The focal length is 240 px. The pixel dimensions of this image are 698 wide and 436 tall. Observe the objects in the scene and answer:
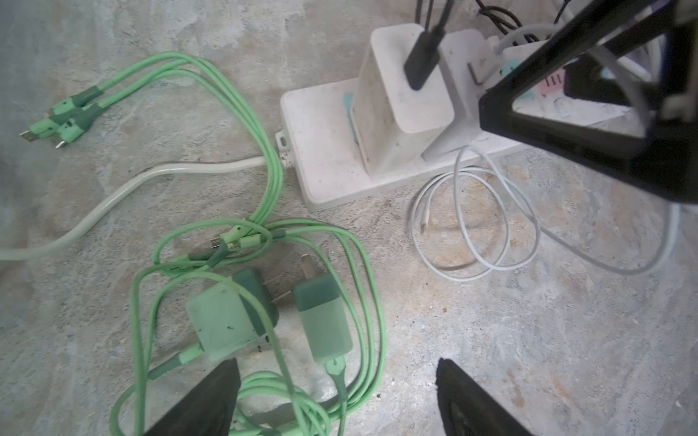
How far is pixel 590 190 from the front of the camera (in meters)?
0.239

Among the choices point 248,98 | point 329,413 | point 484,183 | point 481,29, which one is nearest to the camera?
point 329,413

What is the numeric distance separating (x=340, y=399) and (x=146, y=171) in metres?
0.203

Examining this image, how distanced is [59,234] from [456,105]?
0.265m

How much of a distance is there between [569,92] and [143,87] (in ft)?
0.945

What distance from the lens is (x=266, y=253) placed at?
185 millimetres

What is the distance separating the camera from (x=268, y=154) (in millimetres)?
175

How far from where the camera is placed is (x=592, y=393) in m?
0.215

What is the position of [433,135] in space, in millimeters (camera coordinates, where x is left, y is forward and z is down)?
(-50, 127, -47)

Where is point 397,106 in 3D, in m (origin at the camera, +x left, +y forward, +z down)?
(-0.029, 0.117, -0.056)

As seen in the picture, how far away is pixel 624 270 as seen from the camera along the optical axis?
23.4 cm

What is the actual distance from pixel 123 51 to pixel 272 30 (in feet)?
0.375

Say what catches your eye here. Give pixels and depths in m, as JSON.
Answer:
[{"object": "blocky green charger", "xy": [223, 321], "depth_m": 0.151}, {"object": "slimmer green charger", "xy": [326, 328], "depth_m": 0.146}]

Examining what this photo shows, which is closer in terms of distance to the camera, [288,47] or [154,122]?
[154,122]

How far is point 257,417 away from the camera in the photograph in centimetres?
17.2

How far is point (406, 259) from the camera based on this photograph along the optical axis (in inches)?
7.93

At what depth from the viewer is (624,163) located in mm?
79

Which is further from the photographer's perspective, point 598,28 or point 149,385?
point 149,385
